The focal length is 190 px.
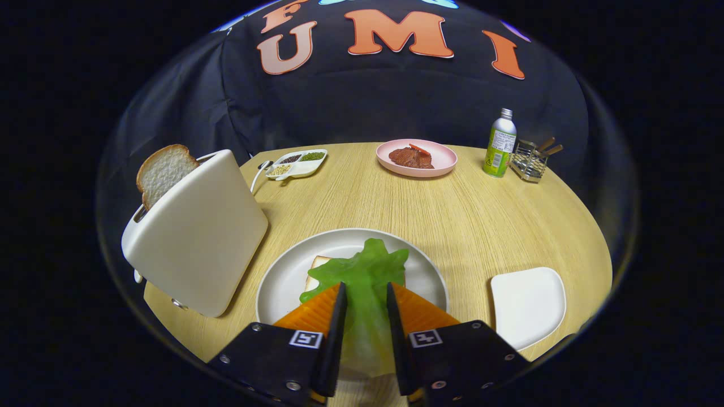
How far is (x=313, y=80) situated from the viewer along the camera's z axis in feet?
1.760

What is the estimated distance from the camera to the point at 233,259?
189 mm

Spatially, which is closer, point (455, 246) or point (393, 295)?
point (393, 295)

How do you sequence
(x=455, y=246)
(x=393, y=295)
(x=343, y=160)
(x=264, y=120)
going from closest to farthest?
(x=393, y=295) < (x=455, y=246) < (x=343, y=160) < (x=264, y=120)

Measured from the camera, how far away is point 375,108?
59.6cm

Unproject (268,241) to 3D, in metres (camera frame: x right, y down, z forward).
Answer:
(-0.162, 0.058, 0.271)

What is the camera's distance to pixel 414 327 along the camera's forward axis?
0.077m

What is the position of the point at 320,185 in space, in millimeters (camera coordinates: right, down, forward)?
(-102, -65, 397)

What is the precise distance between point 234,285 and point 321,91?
30.33 inches

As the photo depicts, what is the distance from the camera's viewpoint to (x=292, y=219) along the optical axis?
12.28 inches

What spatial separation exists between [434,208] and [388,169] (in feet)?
0.556

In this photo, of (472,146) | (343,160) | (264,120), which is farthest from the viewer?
(264,120)

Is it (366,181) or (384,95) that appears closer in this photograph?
(366,181)

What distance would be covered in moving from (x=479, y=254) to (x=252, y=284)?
12.85 inches

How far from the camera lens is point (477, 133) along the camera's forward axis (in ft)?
1.867

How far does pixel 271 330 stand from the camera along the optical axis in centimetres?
6.2

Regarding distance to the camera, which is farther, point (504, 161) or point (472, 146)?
point (472, 146)

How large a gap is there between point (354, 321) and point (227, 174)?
232 millimetres

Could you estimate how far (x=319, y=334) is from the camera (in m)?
0.065

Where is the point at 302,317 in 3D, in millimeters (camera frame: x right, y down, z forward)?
(-38, 71, 86)

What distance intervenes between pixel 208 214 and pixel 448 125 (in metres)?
0.751

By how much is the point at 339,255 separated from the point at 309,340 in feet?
0.541

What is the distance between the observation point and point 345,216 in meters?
0.311
